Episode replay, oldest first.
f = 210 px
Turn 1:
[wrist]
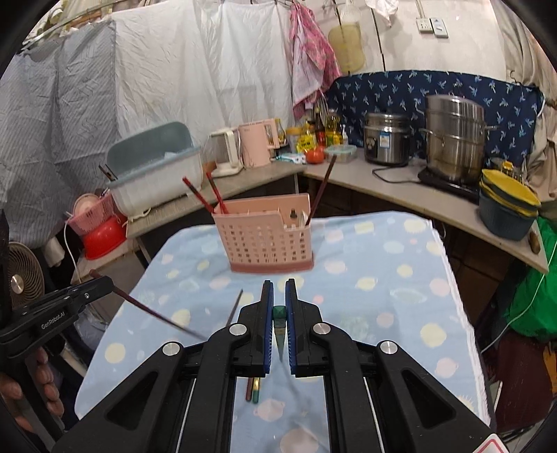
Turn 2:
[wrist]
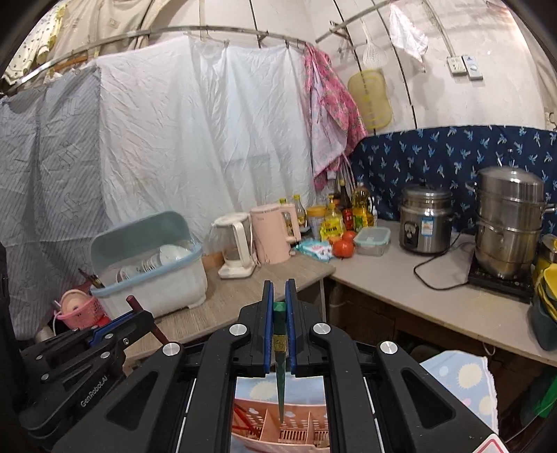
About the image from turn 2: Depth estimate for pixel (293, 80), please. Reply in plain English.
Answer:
It's roughly 97.4cm from the lens.
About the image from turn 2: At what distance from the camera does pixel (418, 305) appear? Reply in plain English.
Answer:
About 50.7cm from the camera.
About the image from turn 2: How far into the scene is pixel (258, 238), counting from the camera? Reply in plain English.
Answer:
It's roughly 86.5cm from the lens.
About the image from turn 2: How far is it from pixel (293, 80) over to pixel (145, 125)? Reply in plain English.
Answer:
About 80.7cm apart.
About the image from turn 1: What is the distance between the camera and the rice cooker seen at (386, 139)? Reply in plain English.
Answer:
It's 84.6cm away.
